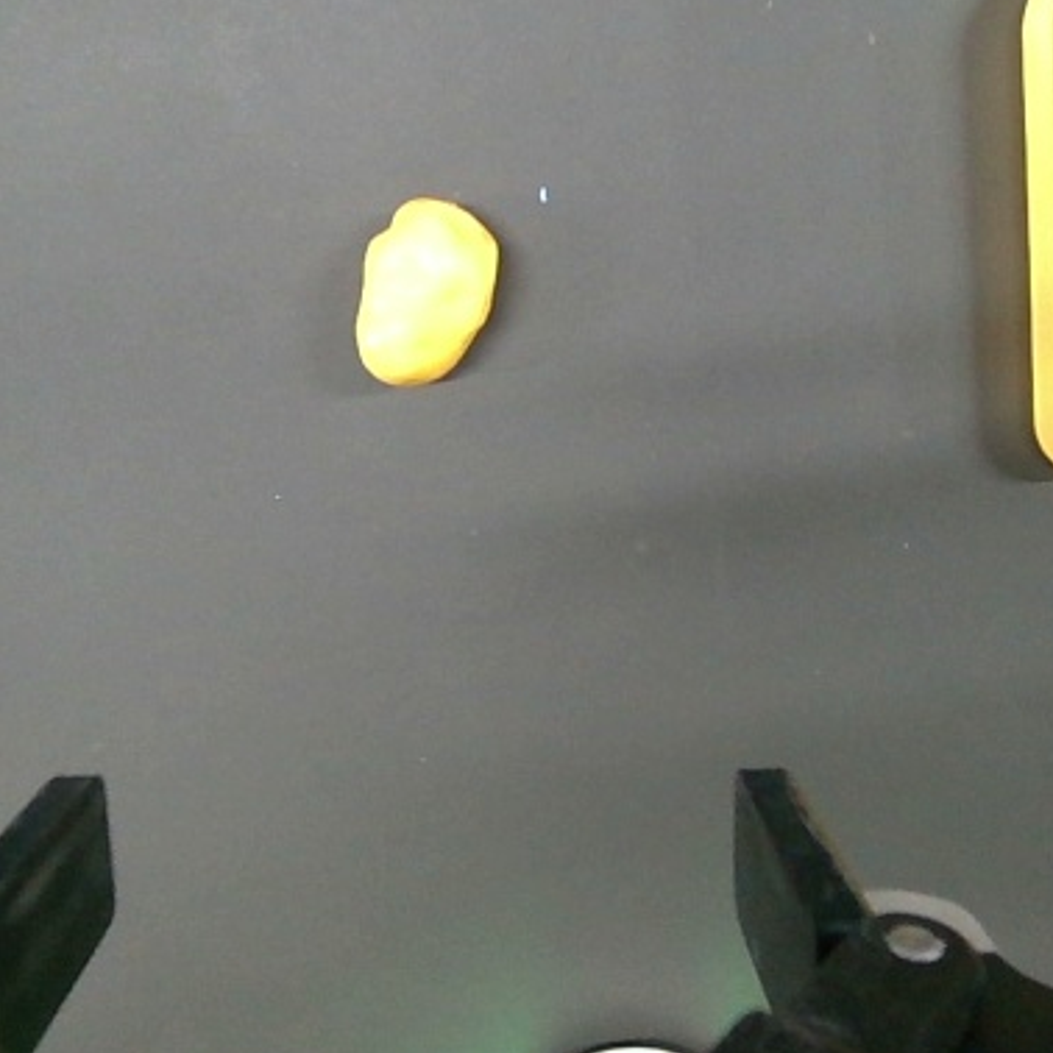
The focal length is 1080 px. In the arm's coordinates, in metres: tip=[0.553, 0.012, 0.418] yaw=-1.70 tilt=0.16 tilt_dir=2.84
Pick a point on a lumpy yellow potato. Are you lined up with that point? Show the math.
Lumpy yellow potato: at (433, 263)
Where the gripper would land: (495, 353)
Error right in the picture ≈ -0.027 m
Error up in the picture ≈ 0.053 m
Picture right, in the arm's axes = (cos(yaw), sin(yaw)) = (cos(-1.70), sin(-1.70)) = (-0.129, -0.992)
Picture up, in the arm's axes = (-sin(yaw), cos(yaw)) = (0.992, -0.129)
Move = error right × picture right + error up × picture up = -0.027 × (-0.129, -0.992) + 0.053 × (0.992, -0.129) = (0.056, 0.020) m
Goal = tip + move = (0.553, 0.012) + (0.056, 0.020) = (0.609, 0.032) m
Length of the move = √(0.056² + 0.020²) = 0.059 m
Lined up (within 0.02 m)? 0.059 ≥ 0.02, so no
